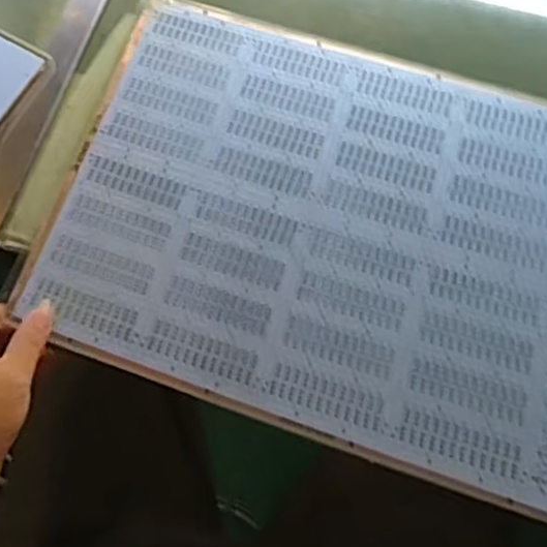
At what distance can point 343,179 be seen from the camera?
55.4cm

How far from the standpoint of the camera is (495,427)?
0.52 metres

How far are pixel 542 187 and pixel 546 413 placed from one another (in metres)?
0.17

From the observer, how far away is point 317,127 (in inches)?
22.14

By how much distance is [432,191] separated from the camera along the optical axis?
55.8cm

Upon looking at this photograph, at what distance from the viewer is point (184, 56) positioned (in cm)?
56.7

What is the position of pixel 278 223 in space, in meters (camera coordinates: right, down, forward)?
(0.003, -0.039, 0.540)

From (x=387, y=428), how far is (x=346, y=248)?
12.5 centimetres

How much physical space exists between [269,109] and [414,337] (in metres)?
0.20

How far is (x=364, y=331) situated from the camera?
52.7 centimetres

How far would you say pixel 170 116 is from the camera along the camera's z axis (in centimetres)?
55.1

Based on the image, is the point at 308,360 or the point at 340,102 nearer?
the point at 308,360

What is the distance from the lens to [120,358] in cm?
49.9

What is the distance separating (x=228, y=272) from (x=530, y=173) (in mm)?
249

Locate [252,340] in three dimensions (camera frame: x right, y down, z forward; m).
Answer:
(-0.016, 0.044, 0.516)

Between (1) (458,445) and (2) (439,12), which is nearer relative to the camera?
(1) (458,445)

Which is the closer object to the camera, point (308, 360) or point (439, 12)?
point (308, 360)

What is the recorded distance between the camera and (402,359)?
523 millimetres

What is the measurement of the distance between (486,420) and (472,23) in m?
0.33

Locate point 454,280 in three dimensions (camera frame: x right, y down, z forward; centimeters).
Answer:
(12.8, 0.1, 54.2)

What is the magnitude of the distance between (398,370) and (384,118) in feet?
0.64
